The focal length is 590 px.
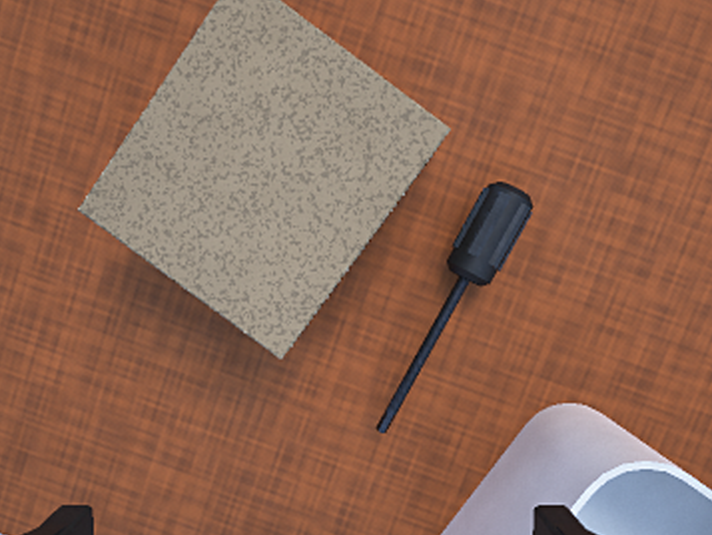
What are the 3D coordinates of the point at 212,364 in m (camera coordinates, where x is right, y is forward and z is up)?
(-0.070, 0.283, -0.047)

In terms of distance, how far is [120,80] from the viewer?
28.0cm

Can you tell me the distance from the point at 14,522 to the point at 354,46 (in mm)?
286

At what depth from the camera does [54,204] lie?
0.282 m

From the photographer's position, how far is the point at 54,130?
281mm

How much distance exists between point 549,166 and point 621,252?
5.2 centimetres

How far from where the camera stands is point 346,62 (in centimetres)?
20.9

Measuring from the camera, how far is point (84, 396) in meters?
0.285

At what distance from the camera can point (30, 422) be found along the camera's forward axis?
0.285 meters

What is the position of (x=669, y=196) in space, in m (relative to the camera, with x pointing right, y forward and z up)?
(0.143, 0.277, 0.032)

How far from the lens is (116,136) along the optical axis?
28.1cm

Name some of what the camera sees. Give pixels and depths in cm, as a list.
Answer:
- screwdriver (471, 262): 25.7 cm
- bin (619, 512): 27.8 cm
- box (262, 166): 21.1 cm

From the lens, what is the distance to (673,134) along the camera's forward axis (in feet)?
0.906
